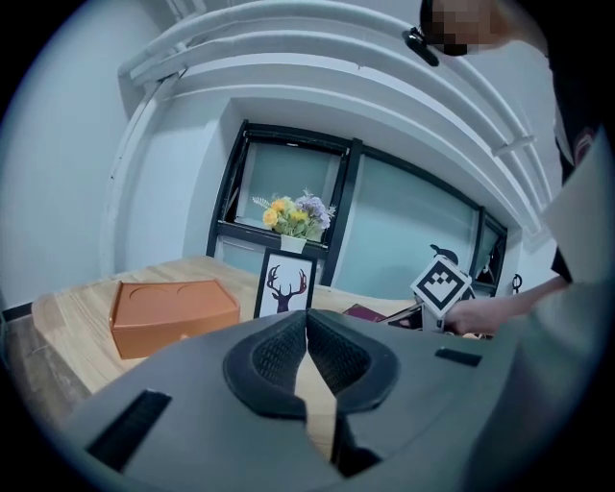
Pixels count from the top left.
Operator: Work out how far the spot at pixel (368,185) is from the camera's viewpoint.
a) 106.8 cm
b) 190.7 cm
Robot: a) 106.8 cm
Operator: The spot at pixel (302,287) is it farther from camera than the spot at pixel (370,233)?
a) No
b) Yes
Robot: a) No
Operator: What's the z-distance of the spot at pixel (182,323) from the camera?
a) 85.6 cm
b) 39.6 cm
c) 18.3 cm
d) 185.0 cm
Robot: c) 18.3 cm
